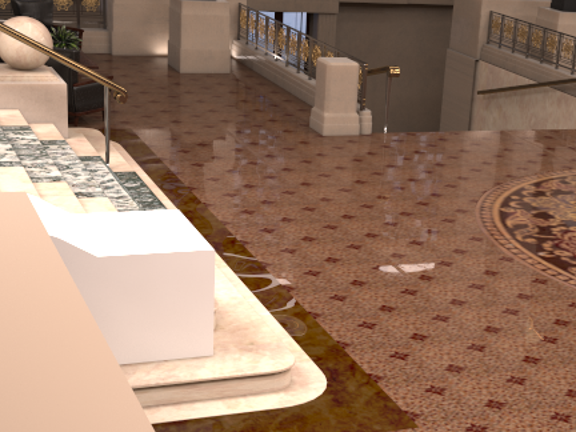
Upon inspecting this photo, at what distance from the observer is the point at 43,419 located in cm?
441

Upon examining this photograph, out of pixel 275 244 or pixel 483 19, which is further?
pixel 483 19

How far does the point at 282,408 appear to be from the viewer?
22.1 feet

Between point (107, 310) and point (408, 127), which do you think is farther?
point (408, 127)

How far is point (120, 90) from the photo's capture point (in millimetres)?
10739

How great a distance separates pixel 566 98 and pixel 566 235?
7162 millimetres

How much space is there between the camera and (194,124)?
44.7ft

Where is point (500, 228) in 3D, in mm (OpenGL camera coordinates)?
(1897, -108, -10406)

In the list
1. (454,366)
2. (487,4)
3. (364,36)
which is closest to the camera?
(454,366)

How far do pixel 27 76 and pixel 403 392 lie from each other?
18.6 feet

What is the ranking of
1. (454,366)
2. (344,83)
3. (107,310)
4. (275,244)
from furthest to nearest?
(344,83) > (275,244) > (454,366) > (107,310)

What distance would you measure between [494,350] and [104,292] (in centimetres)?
262

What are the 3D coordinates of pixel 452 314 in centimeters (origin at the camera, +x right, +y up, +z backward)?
(117, -70, -830)

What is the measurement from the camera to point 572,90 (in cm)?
1691

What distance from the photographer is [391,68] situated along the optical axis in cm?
1345

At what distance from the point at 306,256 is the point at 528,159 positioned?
14.8ft

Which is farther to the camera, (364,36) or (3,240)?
(364,36)

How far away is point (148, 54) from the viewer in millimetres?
17723

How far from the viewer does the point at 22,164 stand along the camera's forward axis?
8846 mm

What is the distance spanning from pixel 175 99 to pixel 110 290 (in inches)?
329

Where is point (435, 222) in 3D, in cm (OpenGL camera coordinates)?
(131, -5, -1046)

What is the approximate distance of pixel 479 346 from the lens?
7750 millimetres

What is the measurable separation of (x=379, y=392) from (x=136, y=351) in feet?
4.74
